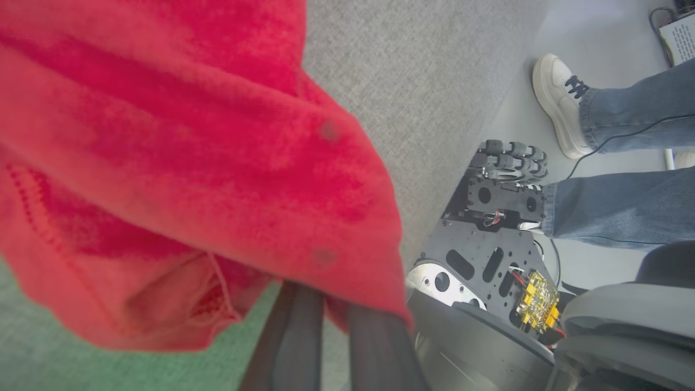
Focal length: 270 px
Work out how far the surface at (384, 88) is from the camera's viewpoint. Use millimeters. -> 117 mm
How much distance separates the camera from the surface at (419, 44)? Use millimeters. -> 124 mm
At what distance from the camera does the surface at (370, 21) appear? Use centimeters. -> 11.1 cm
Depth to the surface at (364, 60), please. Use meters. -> 0.112 m
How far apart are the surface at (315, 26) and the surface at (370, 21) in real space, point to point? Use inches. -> 1.0 in
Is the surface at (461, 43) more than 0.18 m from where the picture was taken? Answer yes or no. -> No
